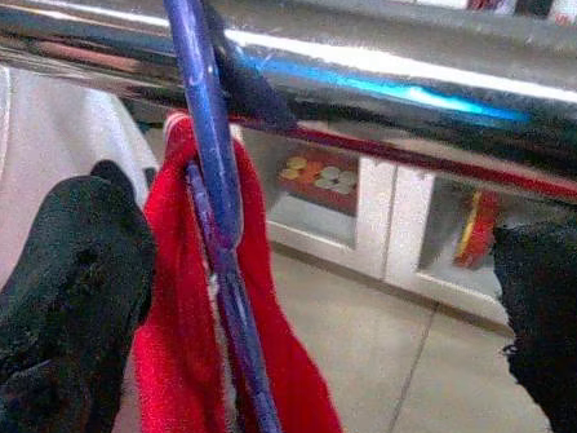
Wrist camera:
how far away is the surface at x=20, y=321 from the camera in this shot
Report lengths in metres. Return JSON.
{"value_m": 0.06}

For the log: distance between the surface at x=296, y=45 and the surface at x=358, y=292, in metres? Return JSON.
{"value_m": 0.96}

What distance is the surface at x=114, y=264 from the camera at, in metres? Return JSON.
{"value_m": 0.08}

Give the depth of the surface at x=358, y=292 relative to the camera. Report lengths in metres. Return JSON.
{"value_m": 1.02}

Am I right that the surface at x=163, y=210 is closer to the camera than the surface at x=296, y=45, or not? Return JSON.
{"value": false}

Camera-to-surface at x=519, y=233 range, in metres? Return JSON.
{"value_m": 0.10}

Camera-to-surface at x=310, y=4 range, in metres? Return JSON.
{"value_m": 0.08}

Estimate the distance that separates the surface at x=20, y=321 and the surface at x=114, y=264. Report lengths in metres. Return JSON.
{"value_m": 0.02}

